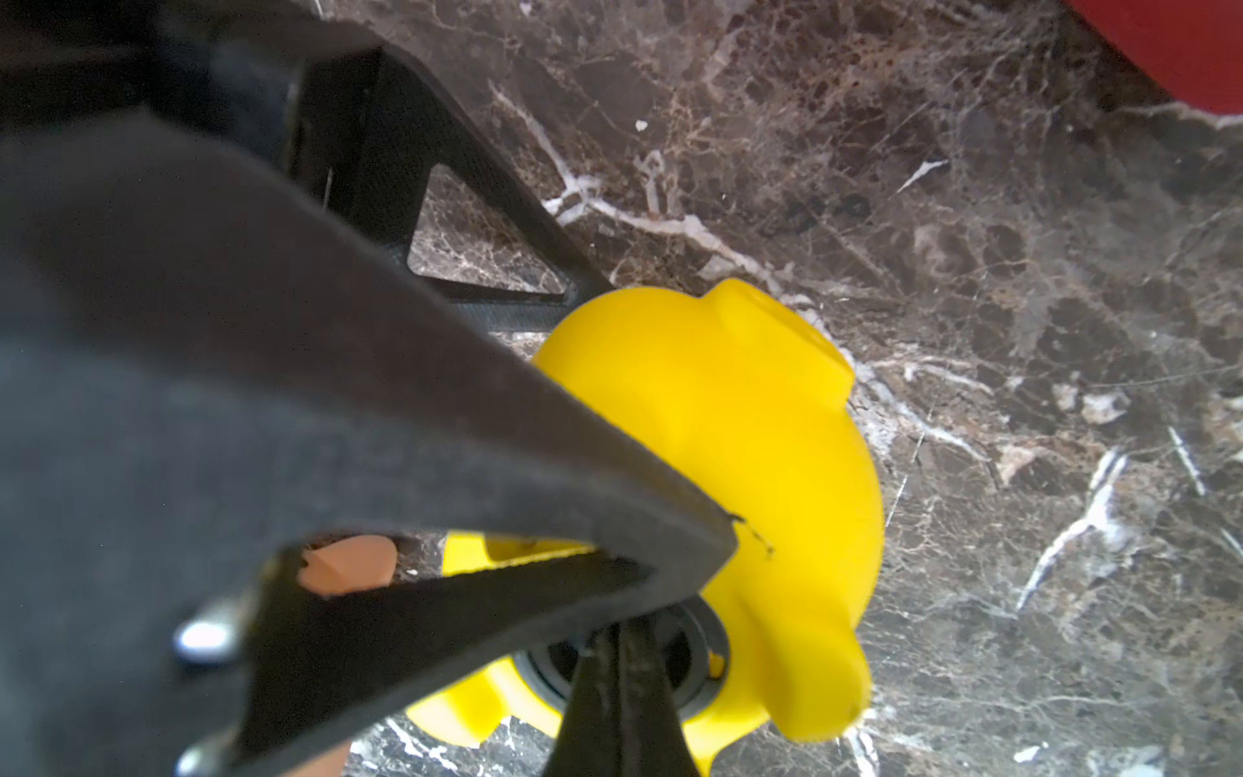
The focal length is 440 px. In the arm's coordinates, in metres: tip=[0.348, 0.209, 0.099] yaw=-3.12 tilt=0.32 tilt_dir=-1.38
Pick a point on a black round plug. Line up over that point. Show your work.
Black round plug: at (702, 647)
Spot straight below the gripper: (633, 483)
Gap right in the picture ≈ 0.016 m
Gap up in the picture ≈ 0.006 m, ignoring height (the point only appears below the landing spot because of the viewpoint)
Picture right, in the arm's axes = (cos(yaw), sin(yaw)) = (cos(-3.12), sin(-3.12)) = (-1.000, -0.022)
Picture up, in the arm's axes = (-sin(yaw), cos(yaw)) = (0.022, -1.000)
Move = gap right × picture right + gap up × picture up = 0.016 × (-1.000, -0.022) + 0.006 × (0.022, -1.000) = (-0.016, -0.006) m
Goal = tip + move = (0.348, 0.209) + (-0.016, -0.006) = (0.332, 0.203) m
Length of the move = √((-0.016)² + (-0.006)²) = 0.017 m
Lined up already (within 0.02 m)? 0.017 < 0.02, so yes
